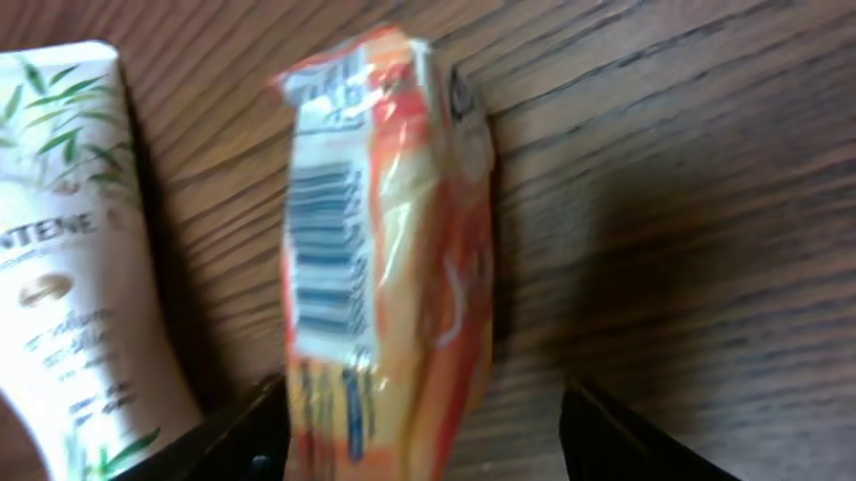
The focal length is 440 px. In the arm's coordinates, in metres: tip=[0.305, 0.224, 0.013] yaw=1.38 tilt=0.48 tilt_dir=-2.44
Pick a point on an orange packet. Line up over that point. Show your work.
Orange packet: pixel (381, 254)
Spot straight below the gripper: (455, 359)
Error right in the picture: about 0.005 m, ignoring height (the point only appears left of the landing spot because of the viewpoint)
Error up in the picture: about 0.037 m
Picture right, in the arm's axes = (cos(yaw), sin(yaw)) = (cos(1.38), sin(1.38)) = (0.190, 0.982)
Picture up, in the arm's axes = (-sin(yaw), cos(yaw)) = (-0.982, 0.190)
Move = error right * picture right + error up * picture up = 0.005 * (0.190, 0.982) + 0.037 * (-0.982, 0.190) = (-0.035, 0.012) m
New position = tip + move = (0.305, 0.224) + (-0.035, 0.012) = (0.270, 0.236) m
Distance to move = sqrt((-0.035)^2 + 0.012^2) = 0.037 m
Lined up before moving (within 0.02 m)? 0.037 >= 0.02, so no
